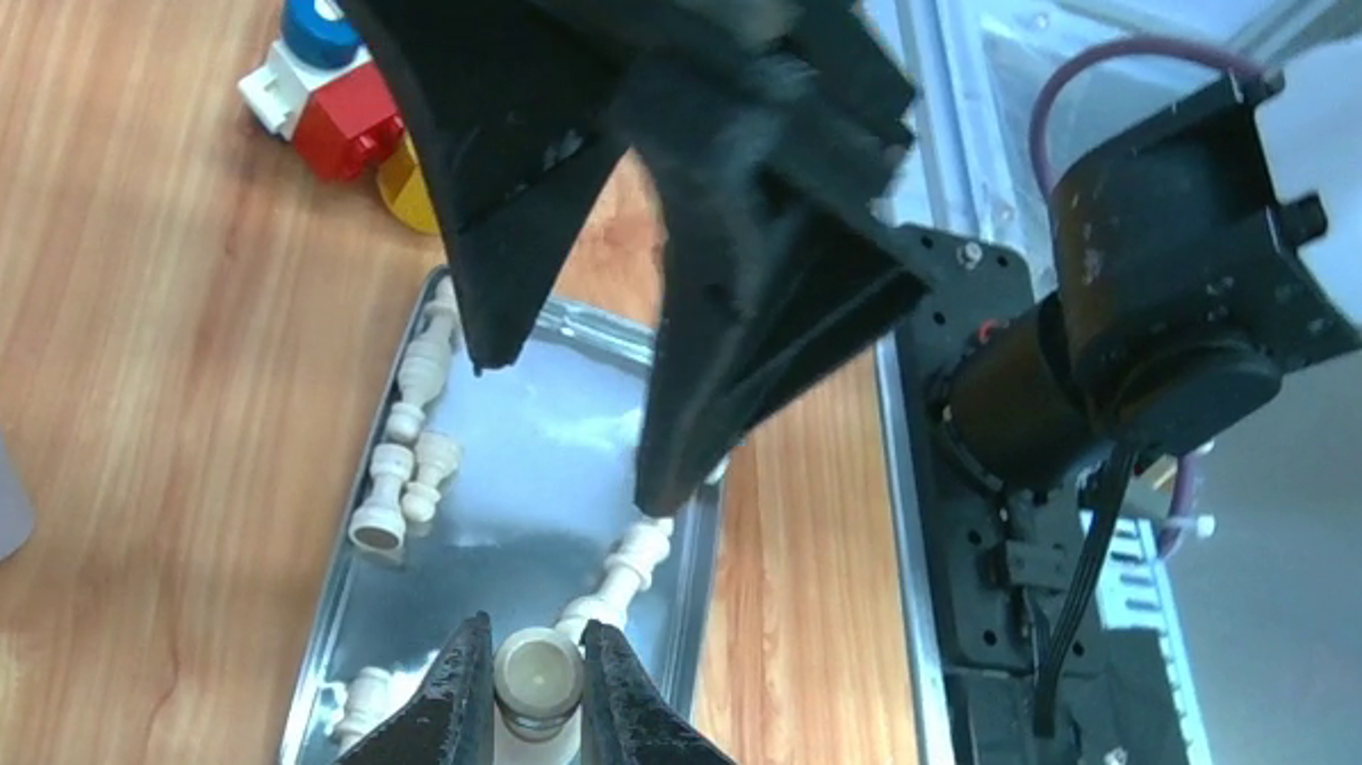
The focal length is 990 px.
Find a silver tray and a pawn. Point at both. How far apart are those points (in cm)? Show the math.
Silver tray: pixel (543, 417), depth ~ 35.0 cm
Pawn: pixel (436, 449), depth ~ 31.5 cm
Gap across the image ~ 3.7 cm
Depth gap = 35.0 - 31.5 = 3.5 cm
Total distance = sqrt(gap across the image**2 + depth gap**2) = sqrt(3.7**2 + 3.5**2) = 5.1 cm
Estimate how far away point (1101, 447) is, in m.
0.351
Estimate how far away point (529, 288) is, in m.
0.247
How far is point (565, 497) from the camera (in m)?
0.341
